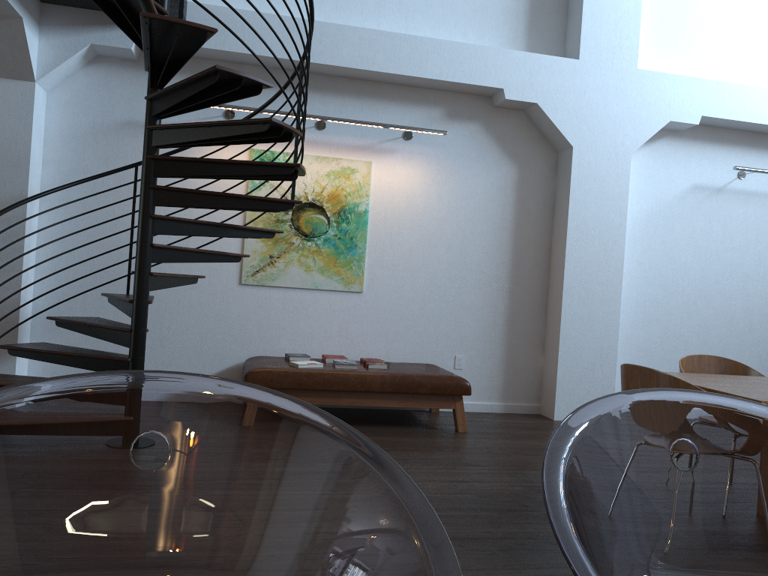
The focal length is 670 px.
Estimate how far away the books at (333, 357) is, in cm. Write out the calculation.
Endpoints: (321, 359), (347, 359)
Actual span ~ 22.6 cm
Span in pixels = 347 - 321 = 26 px
Depth = focal length * actual span / span in pixels = 670 * 22.6 / 26 = 582.4 cm
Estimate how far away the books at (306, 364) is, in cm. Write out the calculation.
Endpoints: (289, 364), (323, 363)
Actual span ~ 27.1 cm
Span in pixels = sqrt((323 - 289)**2 + (364 - 363)**2) = 34 px
Depth = focal length * actual span / span in pixels = 670 * 27.1 / 34 = 534.0 cm
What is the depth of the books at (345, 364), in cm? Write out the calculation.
Endpoints: (332, 364), (357, 365)
Actual span ~ 20.0 cm
Span in pixels = sqrt((357 - 332)**2 + (365 - 364)**2) = 25 px
Depth = focal length * actual span / span in pixels = 670 * 20.0 / 25 = 536.0 cm
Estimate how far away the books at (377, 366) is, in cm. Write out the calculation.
Endpoints: (363, 365), (387, 365)
Actual span ~ 20.3 cm
Span in pixels = 387 - 363 = 24 px
Depth = focal length * actual span / span in pixels = 670 * 20.3 / 24 = 566.7 cm
